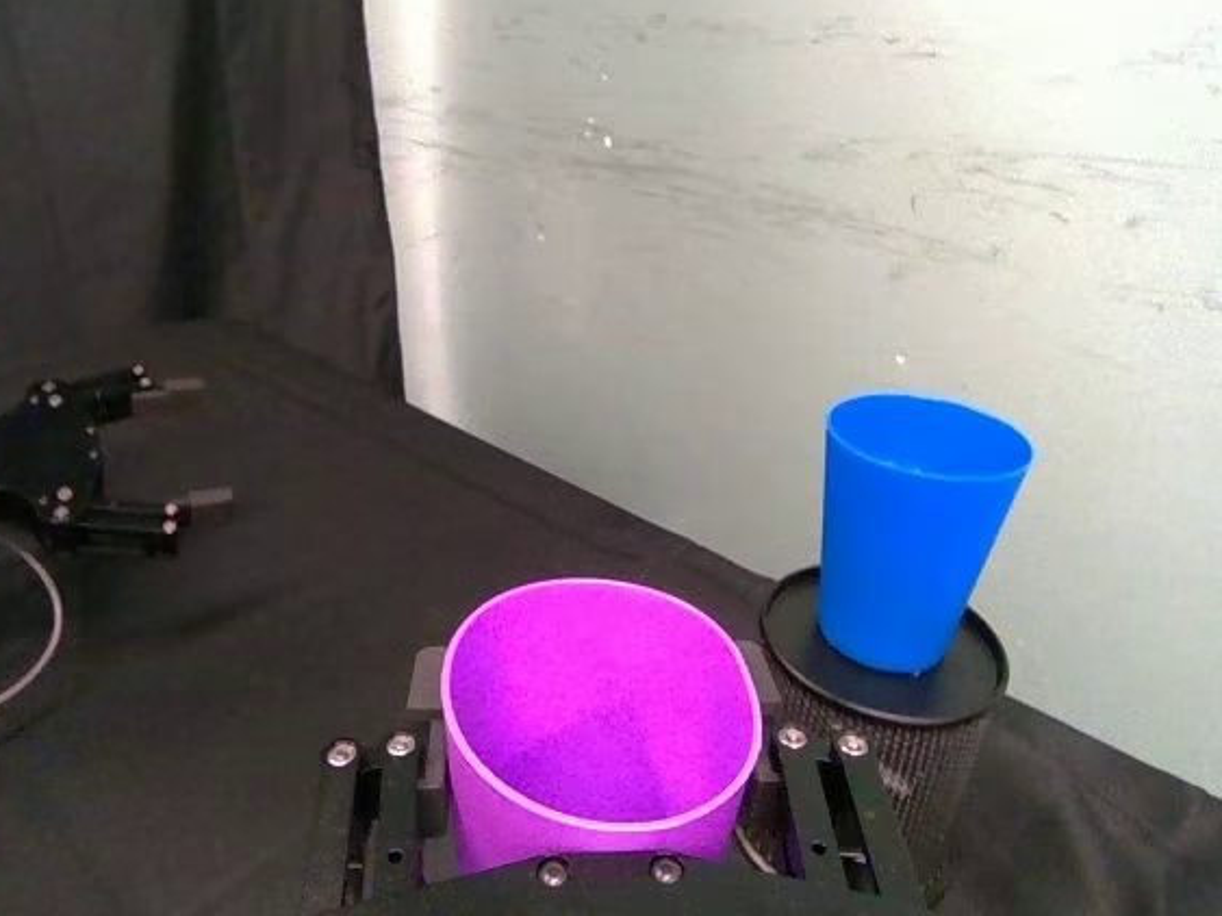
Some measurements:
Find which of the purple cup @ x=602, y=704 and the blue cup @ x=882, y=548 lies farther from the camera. The blue cup
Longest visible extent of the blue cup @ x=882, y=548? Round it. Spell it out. Ten centimetres
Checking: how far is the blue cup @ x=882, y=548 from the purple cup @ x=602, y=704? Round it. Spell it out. Fifteen centimetres
